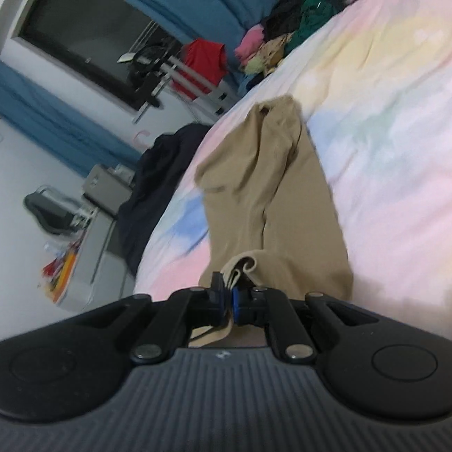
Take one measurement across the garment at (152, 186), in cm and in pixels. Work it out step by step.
Real size ≈ 45.5 cm
Endpoints: (121, 249), (183, 126)
Apparent size = sqrt((183 - 121)^2 + (249 - 126)^2) = 138 px
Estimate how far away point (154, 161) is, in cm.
75.9
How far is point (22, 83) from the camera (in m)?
1.422
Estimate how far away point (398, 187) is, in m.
0.254
